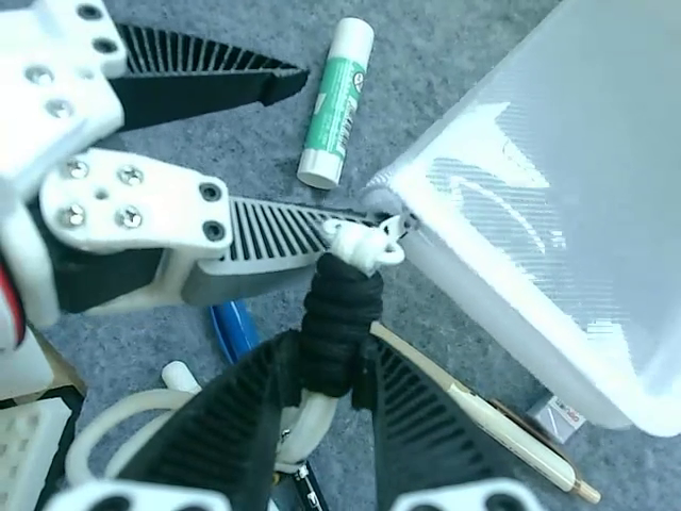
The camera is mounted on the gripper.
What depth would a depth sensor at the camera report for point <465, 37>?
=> ~25.1 cm
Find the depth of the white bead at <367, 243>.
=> ~12.2 cm
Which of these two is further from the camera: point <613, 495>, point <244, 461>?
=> Point <613, 495>
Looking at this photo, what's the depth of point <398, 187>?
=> ~14.4 cm
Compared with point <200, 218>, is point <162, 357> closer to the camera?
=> No
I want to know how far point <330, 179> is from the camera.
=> ~22.0 cm
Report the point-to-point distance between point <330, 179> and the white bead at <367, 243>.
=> ~10.5 cm
